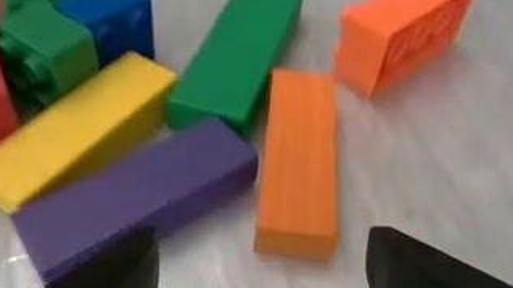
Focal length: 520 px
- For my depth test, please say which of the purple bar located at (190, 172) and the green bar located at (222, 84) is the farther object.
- The green bar.
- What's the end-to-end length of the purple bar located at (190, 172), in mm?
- It measures roughly 76 mm.
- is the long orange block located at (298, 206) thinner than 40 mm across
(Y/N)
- Y
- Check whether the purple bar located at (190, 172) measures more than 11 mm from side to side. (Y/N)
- Y
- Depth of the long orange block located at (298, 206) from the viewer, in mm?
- It's 157 mm away.
